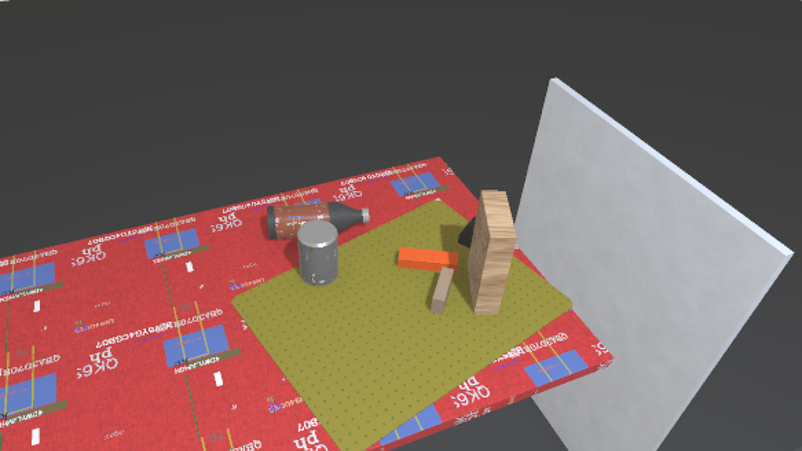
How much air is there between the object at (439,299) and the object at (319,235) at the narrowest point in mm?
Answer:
191
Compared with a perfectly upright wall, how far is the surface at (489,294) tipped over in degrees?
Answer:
0
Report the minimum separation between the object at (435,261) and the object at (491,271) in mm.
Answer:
20
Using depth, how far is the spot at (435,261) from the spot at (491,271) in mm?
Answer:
160
